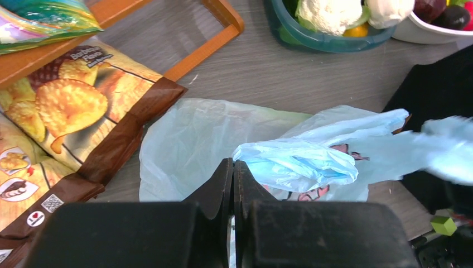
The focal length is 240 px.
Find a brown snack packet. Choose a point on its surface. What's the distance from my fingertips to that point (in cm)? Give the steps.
Where the fingertips would meet: at (231, 164), depth ≈ 14.9 cm
Brown snack packet: at (82, 104), depth ≈ 26.2 cm
Ahead = object depth − fingertip depth = 26.2 − 14.9 = 11.3 cm
Right of the fingertips ≈ -16.5 cm
Down from the fingertips ≈ -5.1 cm
Distance = √(ahead² + right² + down²) = √(11.3² + (-16.5)² + (-5.1)²) = 20.6 cm
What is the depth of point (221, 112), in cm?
35.8
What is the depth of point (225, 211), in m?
0.080
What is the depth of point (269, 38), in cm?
45.2
